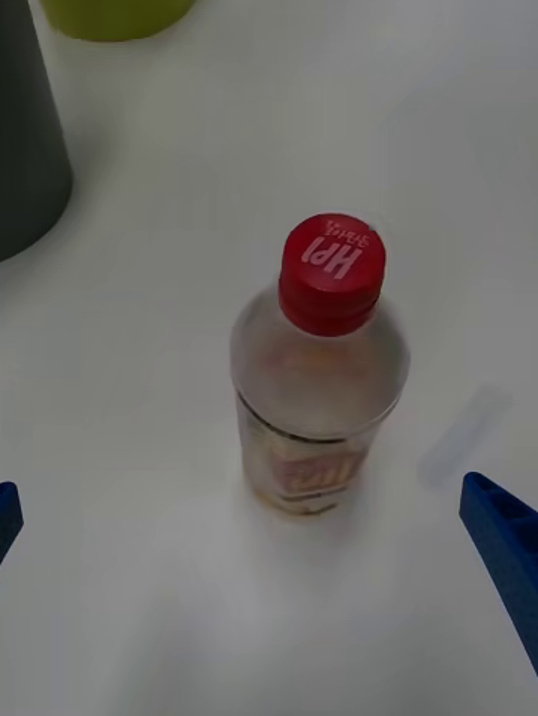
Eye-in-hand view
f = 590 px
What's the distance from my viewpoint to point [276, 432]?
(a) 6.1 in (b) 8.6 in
(b)
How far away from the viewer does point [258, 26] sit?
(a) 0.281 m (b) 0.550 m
(b)
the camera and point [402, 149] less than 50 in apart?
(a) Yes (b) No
(a)
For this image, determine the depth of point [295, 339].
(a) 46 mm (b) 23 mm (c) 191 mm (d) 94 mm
(c)
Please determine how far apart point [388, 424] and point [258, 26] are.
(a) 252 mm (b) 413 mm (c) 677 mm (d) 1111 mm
(b)
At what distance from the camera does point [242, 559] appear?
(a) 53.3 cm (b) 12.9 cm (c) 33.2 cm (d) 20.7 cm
(c)
